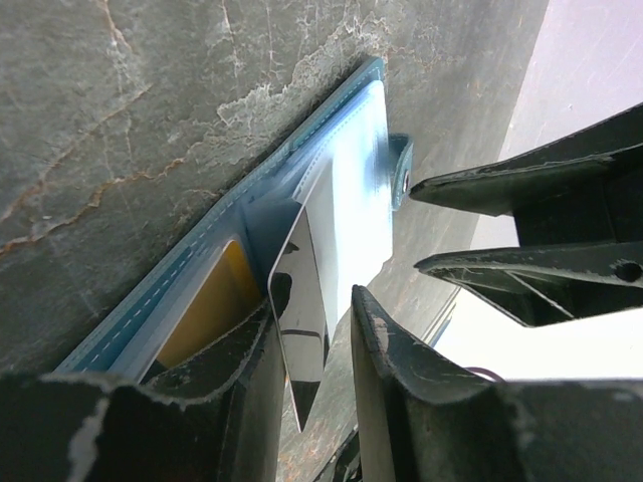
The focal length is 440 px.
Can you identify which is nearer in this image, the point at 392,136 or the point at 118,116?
the point at 118,116

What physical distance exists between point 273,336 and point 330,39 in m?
0.09

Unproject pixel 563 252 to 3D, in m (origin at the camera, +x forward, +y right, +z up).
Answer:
(0.178, 0.100, -0.005)

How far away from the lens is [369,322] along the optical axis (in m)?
0.11

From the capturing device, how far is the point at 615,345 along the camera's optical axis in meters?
0.58

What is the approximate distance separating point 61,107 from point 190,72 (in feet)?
0.10

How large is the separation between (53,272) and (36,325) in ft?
0.04

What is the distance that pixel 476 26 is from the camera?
26.9 centimetres

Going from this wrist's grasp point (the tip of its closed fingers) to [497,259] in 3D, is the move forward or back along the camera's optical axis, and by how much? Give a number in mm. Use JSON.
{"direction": "forward", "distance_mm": 37}

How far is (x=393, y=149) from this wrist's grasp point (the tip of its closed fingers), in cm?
6.9

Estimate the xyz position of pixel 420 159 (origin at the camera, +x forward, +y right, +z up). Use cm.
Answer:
(25.9, 5.9, 4.9)

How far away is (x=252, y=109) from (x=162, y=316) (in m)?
0.06

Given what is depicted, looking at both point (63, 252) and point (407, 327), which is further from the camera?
point (407, 327)

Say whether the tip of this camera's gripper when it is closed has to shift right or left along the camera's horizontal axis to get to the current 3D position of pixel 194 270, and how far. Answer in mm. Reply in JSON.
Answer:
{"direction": "left", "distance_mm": 29}

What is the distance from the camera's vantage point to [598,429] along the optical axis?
0.03 meters

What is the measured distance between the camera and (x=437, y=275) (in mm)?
201

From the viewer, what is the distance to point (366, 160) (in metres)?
0.16

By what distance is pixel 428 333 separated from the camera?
1.757ft

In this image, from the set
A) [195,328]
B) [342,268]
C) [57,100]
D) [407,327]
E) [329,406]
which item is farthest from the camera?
[407,327]

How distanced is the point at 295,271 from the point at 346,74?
71 mm

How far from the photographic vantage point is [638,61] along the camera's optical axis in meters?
0.49

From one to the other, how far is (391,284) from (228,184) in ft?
0.66

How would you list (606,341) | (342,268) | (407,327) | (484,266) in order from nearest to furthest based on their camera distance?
(342,268) → (484,266) → (407,327) → (606,341)

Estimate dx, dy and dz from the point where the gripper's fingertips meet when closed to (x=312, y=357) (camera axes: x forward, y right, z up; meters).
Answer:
(0.013, -0.002, -0.025)

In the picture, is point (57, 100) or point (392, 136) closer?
point (57, 100)

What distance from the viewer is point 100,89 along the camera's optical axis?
0.252 feet

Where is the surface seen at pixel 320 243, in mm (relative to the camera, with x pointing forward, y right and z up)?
(142, 0, -1)
